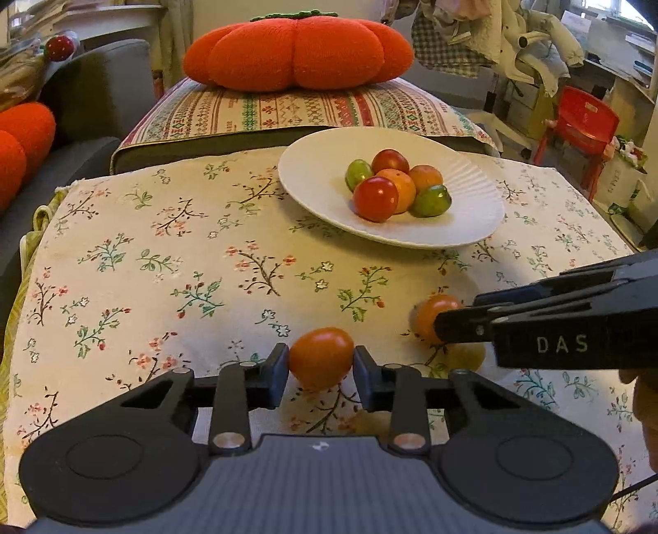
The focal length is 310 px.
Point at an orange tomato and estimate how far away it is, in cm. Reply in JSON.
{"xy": [320, 356], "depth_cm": 14.3}
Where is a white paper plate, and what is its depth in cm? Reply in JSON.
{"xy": [313, 164], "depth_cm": 28.6}
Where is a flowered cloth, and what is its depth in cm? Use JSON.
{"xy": [195, 264], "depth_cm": 22.8}
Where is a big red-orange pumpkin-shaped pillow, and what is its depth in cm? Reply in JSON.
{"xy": [318, 51], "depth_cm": 29.9}
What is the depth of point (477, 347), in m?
0.166
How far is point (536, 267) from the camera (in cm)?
24.8
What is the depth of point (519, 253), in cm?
26.0
